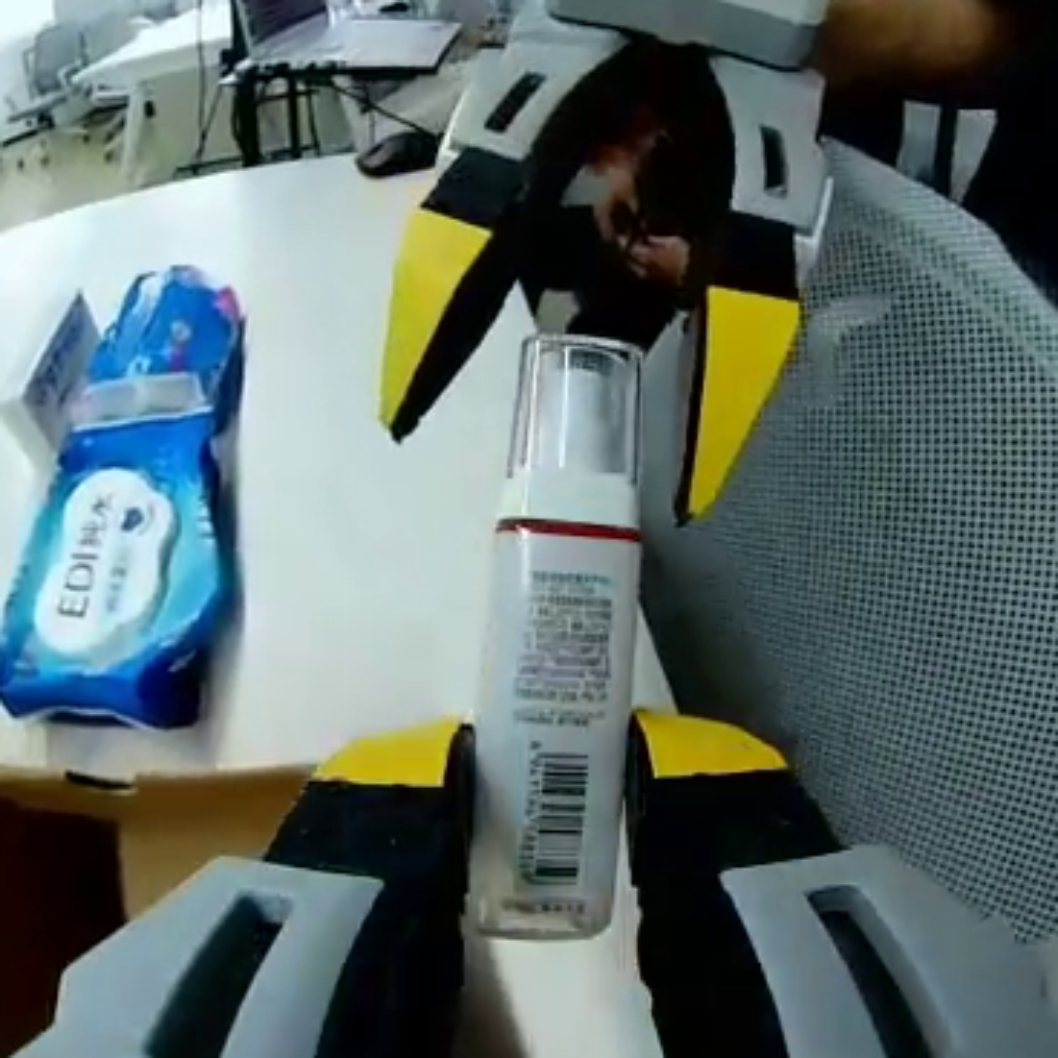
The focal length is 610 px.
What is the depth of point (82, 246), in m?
0.486
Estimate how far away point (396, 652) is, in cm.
26.6
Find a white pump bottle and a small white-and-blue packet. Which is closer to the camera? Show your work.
White pump bottle: pixel (552, 658), depth ≈ 10.0 cm
Small white-and-blue packet: pixel (56, 356), depth ≈ 30.3 cm
Comparison: 10.0 < 30.3
Closer: white pump bottle
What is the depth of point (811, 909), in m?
0.049
